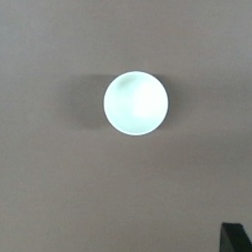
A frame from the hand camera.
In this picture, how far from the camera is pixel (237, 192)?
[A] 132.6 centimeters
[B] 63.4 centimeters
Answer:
[B] 63.4 centimeters
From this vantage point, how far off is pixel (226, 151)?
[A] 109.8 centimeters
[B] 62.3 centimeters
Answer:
[B] 62.3 centimeters
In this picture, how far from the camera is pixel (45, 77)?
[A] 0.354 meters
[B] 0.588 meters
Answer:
[B] 0.588 meters
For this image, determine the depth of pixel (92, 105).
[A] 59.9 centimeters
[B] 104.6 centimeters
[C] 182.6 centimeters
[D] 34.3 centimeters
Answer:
[A] 59.9 centimeters
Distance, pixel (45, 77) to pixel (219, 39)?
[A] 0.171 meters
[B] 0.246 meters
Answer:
[B] 0.246 meters
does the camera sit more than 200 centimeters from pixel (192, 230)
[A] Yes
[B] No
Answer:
[B] No
